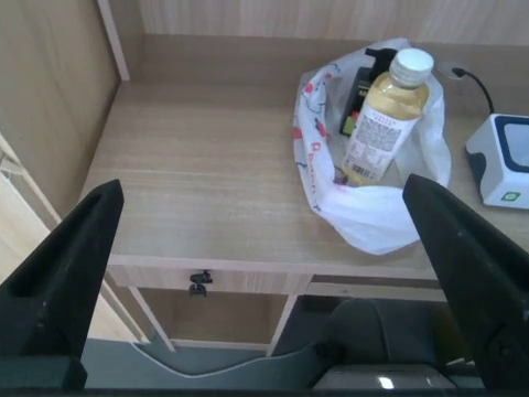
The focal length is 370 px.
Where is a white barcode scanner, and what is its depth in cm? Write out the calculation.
Location: (526, 160)
Endpoints: (519, 209), (527, 115)
Apparent size = sqrt((527 - 519)^2 + (209 - 115)^2) = 94 px
Real size ≈ 12.2 cm
Depth = focal length * real size / apparent size = 370 * 12.2 / 94 = 48.0 cm
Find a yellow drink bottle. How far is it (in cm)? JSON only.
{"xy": [385, 116], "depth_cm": 40.4}
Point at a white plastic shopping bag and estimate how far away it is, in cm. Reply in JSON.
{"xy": [373, 210], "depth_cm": 38.6}
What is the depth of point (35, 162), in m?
0.421
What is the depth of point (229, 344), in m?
0.977
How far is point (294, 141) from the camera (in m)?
0.510
